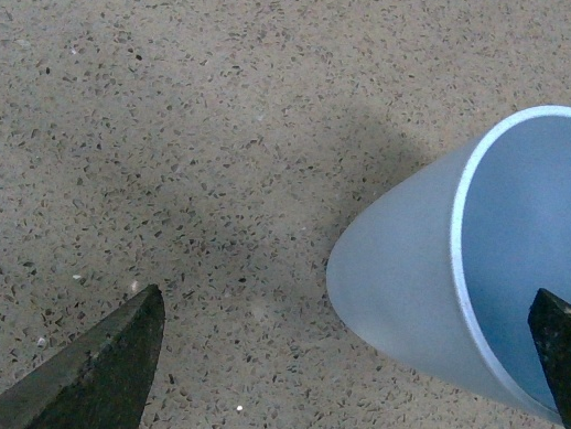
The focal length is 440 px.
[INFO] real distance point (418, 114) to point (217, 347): 15 cm
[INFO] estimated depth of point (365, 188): 21 cm
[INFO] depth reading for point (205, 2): 20 cm
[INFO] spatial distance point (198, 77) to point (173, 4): 4 cm
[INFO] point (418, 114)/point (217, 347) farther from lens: point (418, 114)
